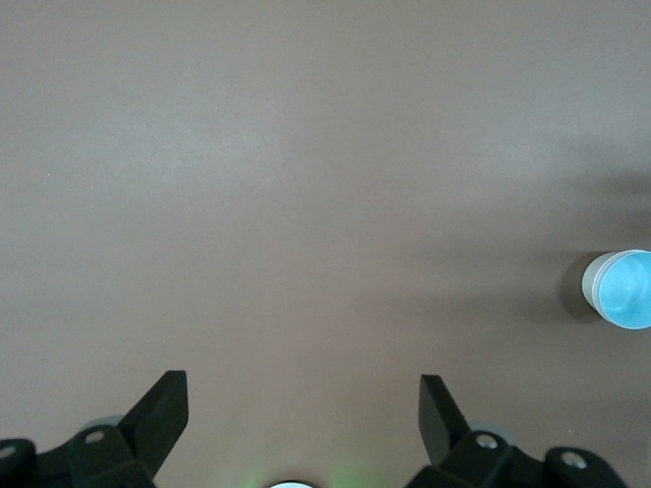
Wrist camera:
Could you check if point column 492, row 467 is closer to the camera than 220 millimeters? Yep.
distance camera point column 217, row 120 600 millimeters or so.
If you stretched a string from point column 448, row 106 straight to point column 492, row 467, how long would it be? It's about 586 millimeters.
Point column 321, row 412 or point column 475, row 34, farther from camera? Farther: point column 321, row 412
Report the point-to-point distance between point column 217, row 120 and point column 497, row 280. Roughly 509 millimeters in a straight line.
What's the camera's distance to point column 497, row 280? Its depth is about 636 millimeters.
